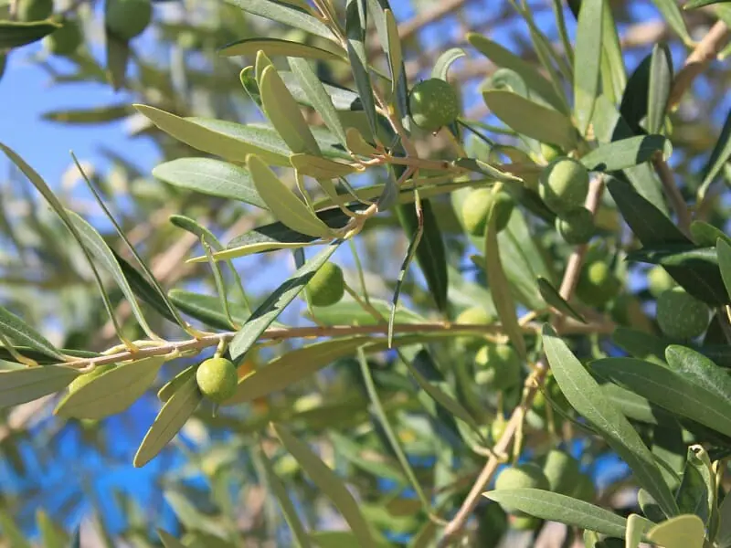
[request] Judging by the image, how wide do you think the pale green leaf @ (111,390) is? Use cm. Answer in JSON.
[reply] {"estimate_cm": 1.2}
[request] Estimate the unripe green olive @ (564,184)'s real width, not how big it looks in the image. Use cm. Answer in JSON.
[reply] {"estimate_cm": 1.6}
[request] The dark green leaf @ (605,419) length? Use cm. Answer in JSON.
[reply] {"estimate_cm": 6.5}
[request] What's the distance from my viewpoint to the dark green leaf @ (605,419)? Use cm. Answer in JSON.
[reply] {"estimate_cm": 36.0}
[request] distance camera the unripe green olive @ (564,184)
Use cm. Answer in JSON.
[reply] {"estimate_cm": 40.7}
